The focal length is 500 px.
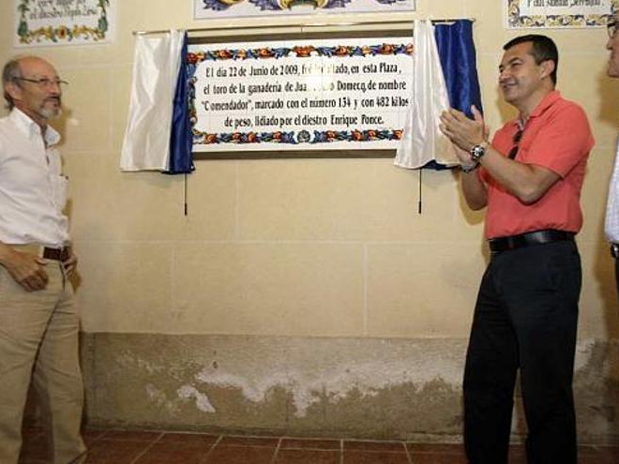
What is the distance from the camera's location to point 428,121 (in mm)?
2569

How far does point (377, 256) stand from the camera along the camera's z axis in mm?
2647

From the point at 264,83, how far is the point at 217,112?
299mm

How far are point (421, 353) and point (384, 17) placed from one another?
175 centimetres

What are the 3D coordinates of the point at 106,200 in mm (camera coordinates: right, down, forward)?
(-1120, -176, 2747)

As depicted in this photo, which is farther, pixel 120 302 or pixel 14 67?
pixel 120 302

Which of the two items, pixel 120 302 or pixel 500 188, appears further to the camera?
pixel 120 302

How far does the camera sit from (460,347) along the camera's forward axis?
261 cm

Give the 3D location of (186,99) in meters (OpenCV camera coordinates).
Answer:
(-0.66, -0.71, 2.69)

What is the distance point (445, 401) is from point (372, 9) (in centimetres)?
206

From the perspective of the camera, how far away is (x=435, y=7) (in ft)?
8.61

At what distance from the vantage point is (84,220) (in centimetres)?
276

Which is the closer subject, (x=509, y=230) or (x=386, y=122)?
(x=509, y=230)

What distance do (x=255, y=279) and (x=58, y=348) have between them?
101 cm

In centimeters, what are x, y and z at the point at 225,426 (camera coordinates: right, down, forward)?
(-44, 103, 266)

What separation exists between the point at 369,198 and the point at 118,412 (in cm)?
177

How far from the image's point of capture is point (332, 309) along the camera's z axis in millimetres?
2663

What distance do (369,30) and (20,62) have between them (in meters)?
1.64

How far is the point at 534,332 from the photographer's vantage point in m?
1.73

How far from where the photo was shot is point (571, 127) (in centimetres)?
177

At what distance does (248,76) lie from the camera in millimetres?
2665
